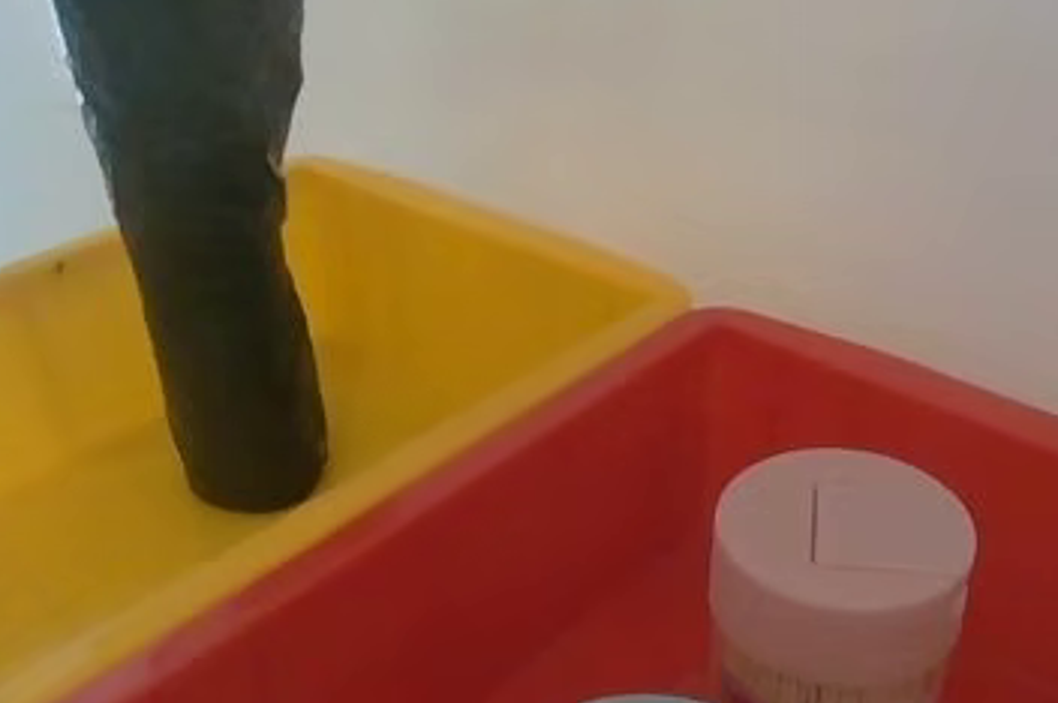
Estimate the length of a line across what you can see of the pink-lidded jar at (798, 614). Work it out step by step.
Physical span ≈ 4.7 cm
Edges: (708, 597), (956, 644)
Apparent span = √((956 - 708)² + (644 - 597)²) = 252 px
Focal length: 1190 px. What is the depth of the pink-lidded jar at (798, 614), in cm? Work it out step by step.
Distance from the camera = focal length × physical span / apparent span = 1190 × 4.7 / 252 = 22.2 cm
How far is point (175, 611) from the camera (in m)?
0.236
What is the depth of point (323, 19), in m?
0.500
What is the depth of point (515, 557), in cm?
29.2
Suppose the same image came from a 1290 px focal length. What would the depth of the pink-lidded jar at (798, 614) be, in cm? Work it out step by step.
Distance from the camera = focal length × physical span / apparent span = 1290 × 4.7 / 252 = 24.1 cm
